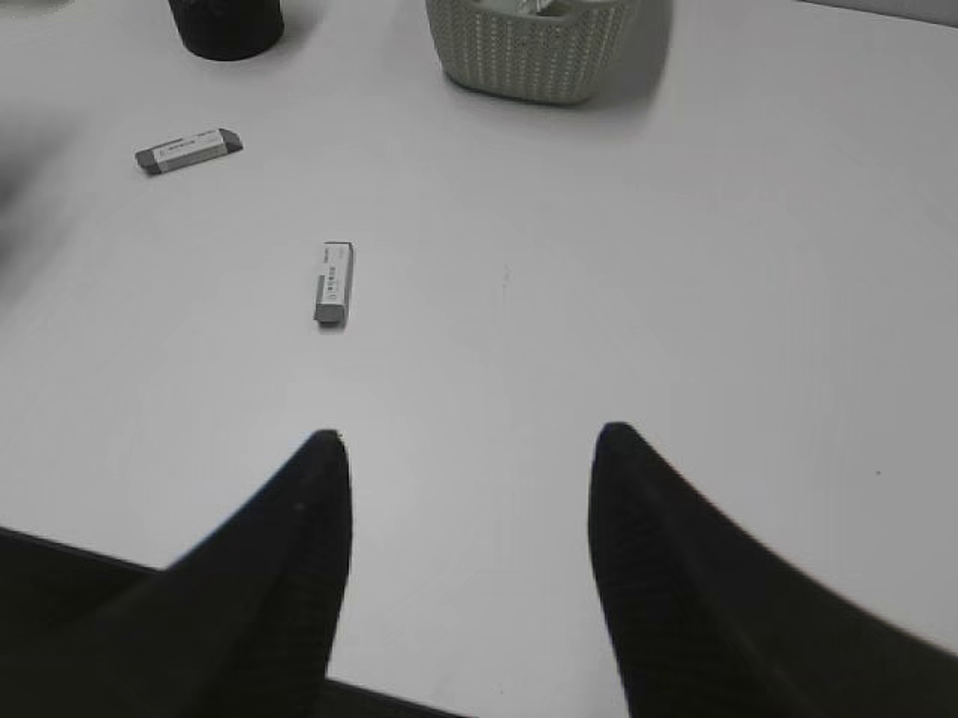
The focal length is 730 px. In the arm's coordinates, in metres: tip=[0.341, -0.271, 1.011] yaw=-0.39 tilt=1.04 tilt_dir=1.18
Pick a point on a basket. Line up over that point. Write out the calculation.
Basket: pixel (554, 59)
Where the gripper would land: (471, 704)
Gap right in the picture ≈ 0.061 m
Gap up in the picture ≈ 0.371 m
Picture right, in the arm's axes = (cos(yaw), sin(yaw)) = (cos(-0.39), sin(-0.39)) = (0.925, -0.380)
Picture up, in the arm's axes = (-sin(yaw), cos(yaw)) = (0.380, 0.925)
Move = gap right × picture right + gap up × picture up = 0.061 × (0.925, -0.380) + 0.371 × (0.380, 0.925) = (0.197, 0.320) m
New position = tip + move = (0.341, -0.271) + (0.197, 0.320) = (0.538, 0.049) m
Distance to move = √(0.197² + 0.320²) = 0.376 m
Lined up to begin with (within 0.02 m)? 0.376 ≥ 0.02, so no
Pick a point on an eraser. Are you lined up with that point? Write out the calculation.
Eraser: pixel (171, 156)
Where the gripper would land: (471, 704)
Gap right in the picture ≈ -0.184 m
Gap up in the picture ≈ 0.314 m
Picture right, in the arm's axes = (cos(yaw), sin(yaw)) = (cos(-0.39), sin(-0.39)) = (0.925, -0.380)
Picture up, in the arm's axes = (-sin(yaw), cos(yaw)) = (0.380, 0.925)
Move = gap right × picture right + gap up × picture up = -0.184 × (0.925, -0.380) + 0.314 × (0.380, 0.925) = (-0.051, 0.360) m
New position = tip + move = (0.341, -0.271) + (-0.051, 0.360) = (0.290, 0.089) m
Distance to move = √((-0.051)² + 0.360²) = 0.364 m
Lined up (within 0.02 m)? 0.364 ≥ 0.02, so no
